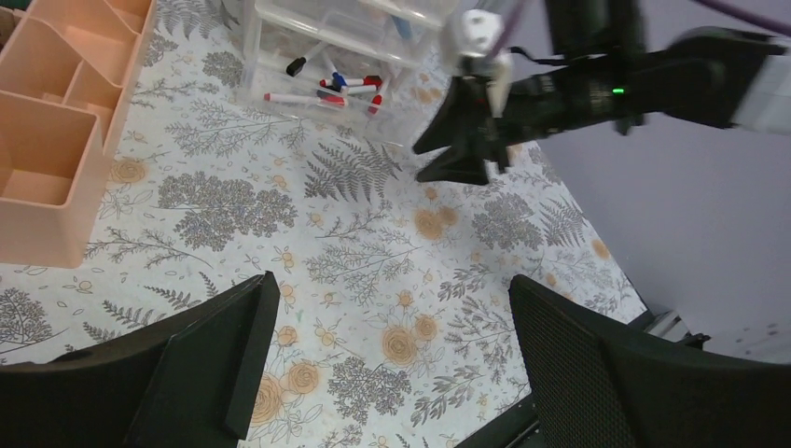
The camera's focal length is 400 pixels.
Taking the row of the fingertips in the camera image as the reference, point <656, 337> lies below it.
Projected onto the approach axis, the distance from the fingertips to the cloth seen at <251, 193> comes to 9in.
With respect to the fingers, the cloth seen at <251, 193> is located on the left.
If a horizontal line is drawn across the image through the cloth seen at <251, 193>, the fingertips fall below it.
